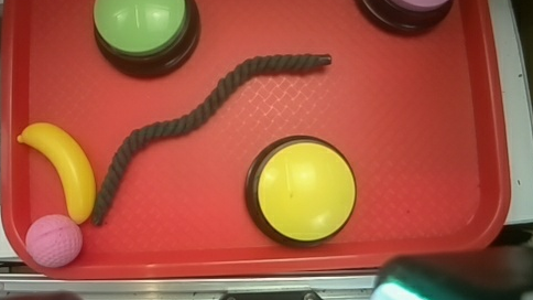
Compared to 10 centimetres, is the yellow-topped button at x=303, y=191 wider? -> No.
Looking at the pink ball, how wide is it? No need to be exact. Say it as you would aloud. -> Four centimetres.
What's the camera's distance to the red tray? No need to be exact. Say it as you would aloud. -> Thirty centimetres.
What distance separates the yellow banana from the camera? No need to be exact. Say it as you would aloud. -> Twenty-seven centimetres.
